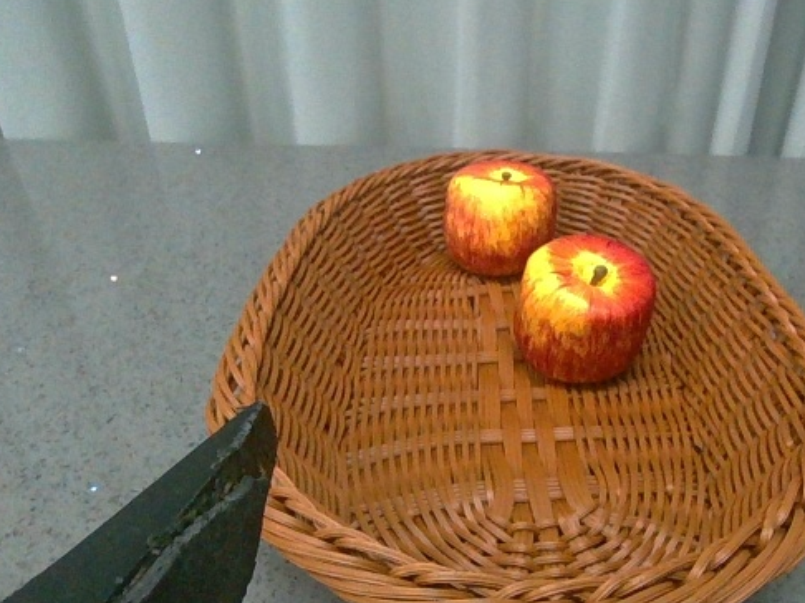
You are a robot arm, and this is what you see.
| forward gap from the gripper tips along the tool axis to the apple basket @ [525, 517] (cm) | 9.8 |
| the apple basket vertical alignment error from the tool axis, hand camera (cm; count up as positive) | -14.2 |
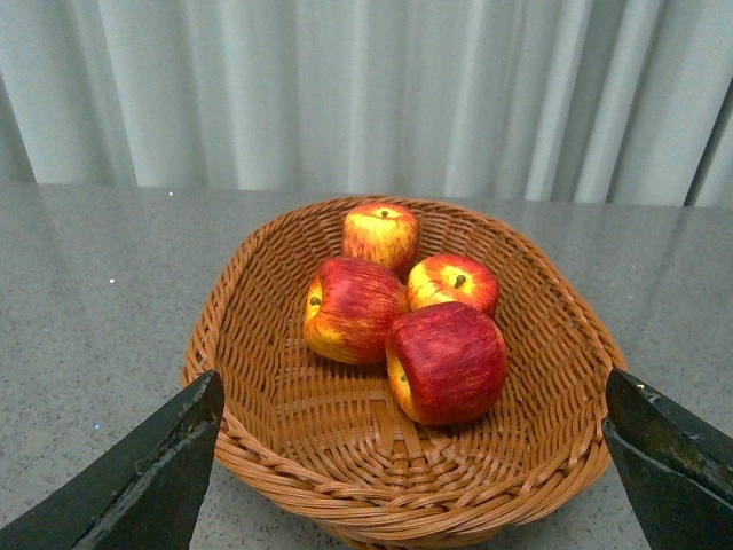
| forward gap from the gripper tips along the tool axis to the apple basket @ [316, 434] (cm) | 10.7 |
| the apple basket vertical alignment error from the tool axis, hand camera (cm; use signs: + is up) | -13.9 |
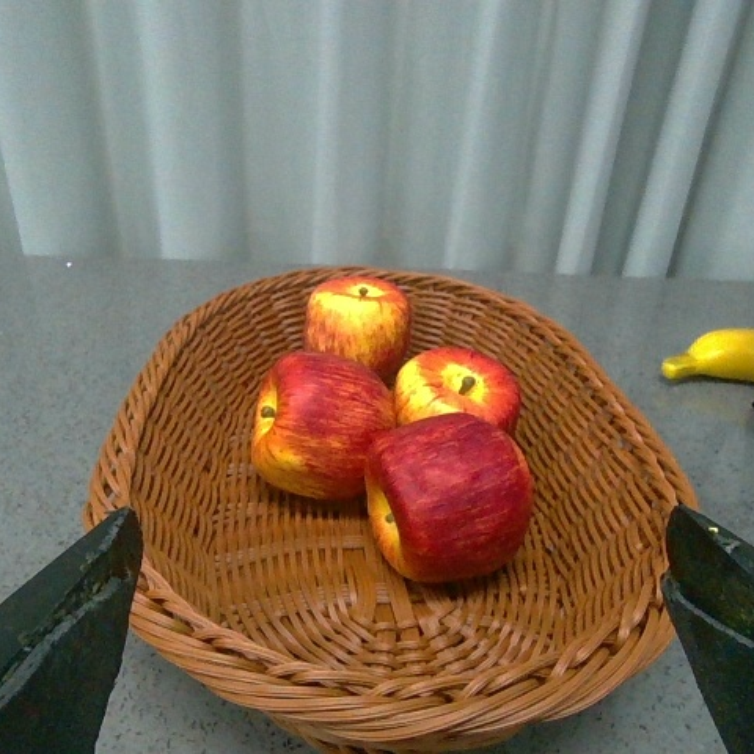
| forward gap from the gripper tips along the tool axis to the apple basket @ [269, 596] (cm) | 10.6 |
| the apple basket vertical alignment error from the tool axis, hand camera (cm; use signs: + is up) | -13.8 |
